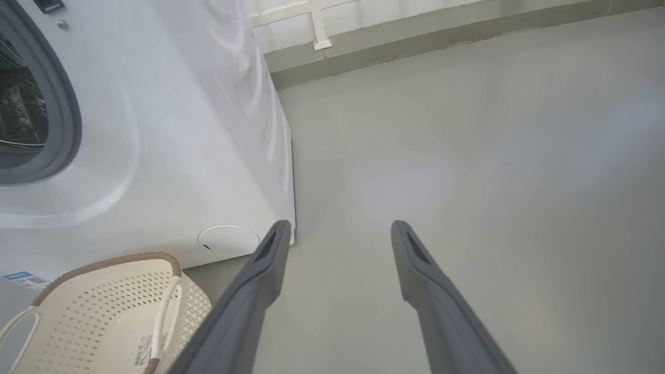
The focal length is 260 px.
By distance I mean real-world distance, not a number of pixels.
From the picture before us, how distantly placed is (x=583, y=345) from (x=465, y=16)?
43.16 inches

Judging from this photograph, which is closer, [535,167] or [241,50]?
[241,50]

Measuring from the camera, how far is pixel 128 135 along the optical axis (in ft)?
0.97

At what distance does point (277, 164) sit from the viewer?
1.626 ft

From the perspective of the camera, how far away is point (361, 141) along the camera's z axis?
0.69 metres

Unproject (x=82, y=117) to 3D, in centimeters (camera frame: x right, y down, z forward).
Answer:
(-28.2, -7.8, 27.7)

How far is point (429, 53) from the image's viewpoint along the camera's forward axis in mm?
971

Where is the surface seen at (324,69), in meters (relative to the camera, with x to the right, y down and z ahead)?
(-0.028, -0.443, 0.965)

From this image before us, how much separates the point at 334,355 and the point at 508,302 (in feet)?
0.89

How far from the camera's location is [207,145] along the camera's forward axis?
0.30 metres

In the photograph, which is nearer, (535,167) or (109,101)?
(109,101)

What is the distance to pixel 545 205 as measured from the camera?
0.46m

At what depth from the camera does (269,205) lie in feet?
1.32

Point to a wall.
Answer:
[389,7]

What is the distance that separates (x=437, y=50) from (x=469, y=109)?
1.391 feet

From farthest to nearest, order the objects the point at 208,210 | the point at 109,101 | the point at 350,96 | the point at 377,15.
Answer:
the point at 377,15
the point at 350,96
the point at 208,210
the point at 109,101

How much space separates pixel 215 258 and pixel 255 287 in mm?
475

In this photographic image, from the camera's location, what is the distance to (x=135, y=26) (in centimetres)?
21.0
